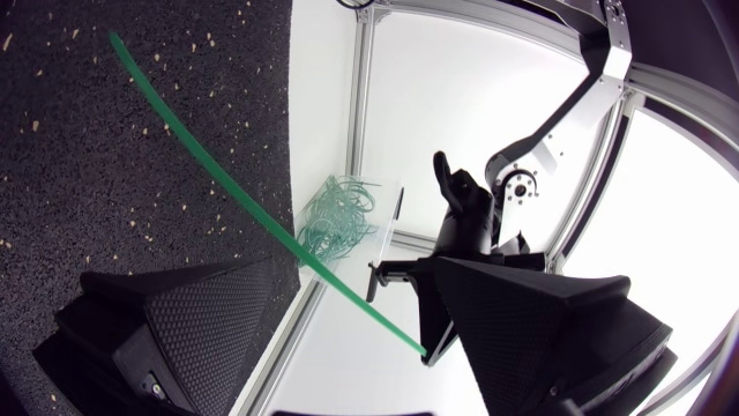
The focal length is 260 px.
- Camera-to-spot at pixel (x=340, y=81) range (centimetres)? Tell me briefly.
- About 56.1 cm from the camera.
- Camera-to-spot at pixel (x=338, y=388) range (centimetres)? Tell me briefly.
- About 47.2 cm from the camera.
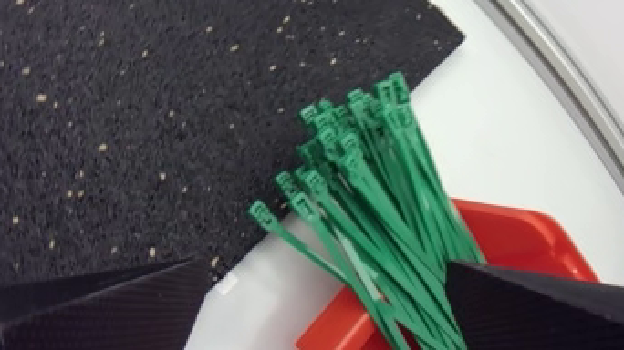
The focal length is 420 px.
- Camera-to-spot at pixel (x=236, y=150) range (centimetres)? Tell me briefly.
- About 26.6 cm from the camera.
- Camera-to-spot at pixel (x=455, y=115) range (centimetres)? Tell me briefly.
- About 35.3 cm from the camera.
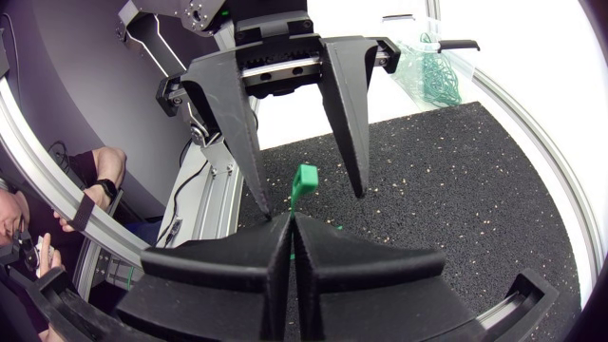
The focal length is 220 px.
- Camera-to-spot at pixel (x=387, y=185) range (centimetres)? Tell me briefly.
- About 32.5 cm from the camera.
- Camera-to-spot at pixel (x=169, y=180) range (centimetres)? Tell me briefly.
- About 146.4 cm from the camera.
